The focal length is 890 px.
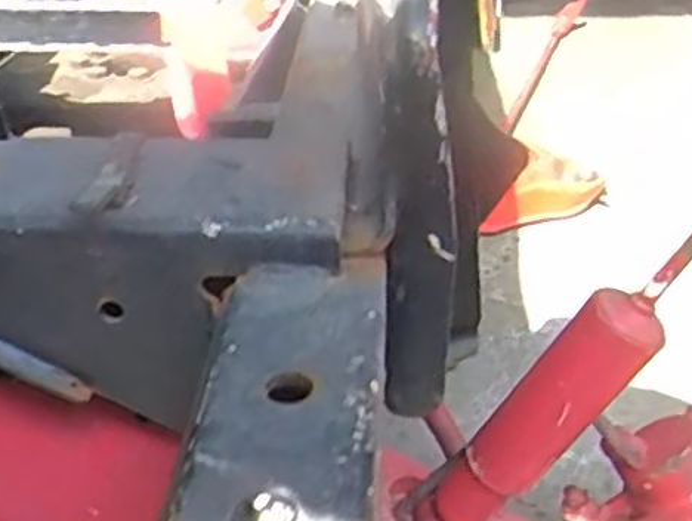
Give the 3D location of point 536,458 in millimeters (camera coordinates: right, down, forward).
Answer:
(114, 118, 535)

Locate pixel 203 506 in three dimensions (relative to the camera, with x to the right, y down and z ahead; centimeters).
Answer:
(-3.5, 6.0, 21.6)

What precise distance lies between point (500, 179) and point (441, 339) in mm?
184

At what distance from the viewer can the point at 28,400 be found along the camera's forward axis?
353 millimetres

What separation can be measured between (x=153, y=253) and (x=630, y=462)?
1.517ft

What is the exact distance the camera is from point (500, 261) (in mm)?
1474

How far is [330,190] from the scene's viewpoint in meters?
0.312

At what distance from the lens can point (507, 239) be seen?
148.7 centimetres

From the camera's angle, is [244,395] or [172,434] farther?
[172,434]

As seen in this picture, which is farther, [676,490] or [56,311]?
[676,490]

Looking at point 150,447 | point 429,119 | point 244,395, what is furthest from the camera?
point 150,447

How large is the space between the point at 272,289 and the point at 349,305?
0.089ft

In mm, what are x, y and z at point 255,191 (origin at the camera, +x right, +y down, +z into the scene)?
(-32, -24, 313)

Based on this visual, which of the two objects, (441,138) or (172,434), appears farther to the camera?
(172,434)

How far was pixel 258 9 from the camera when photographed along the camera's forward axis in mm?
999

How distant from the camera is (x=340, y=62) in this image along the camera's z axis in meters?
0.463

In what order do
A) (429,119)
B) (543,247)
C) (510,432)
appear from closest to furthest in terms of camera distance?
(429,119), (510,432), (543,247)

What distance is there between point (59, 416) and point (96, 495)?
0.112ft

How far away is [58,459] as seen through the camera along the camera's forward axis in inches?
13.86

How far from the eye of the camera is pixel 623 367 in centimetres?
49.1

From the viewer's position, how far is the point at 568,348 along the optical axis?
49.7 cm

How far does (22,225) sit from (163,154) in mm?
60

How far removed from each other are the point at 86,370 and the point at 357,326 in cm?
11.1
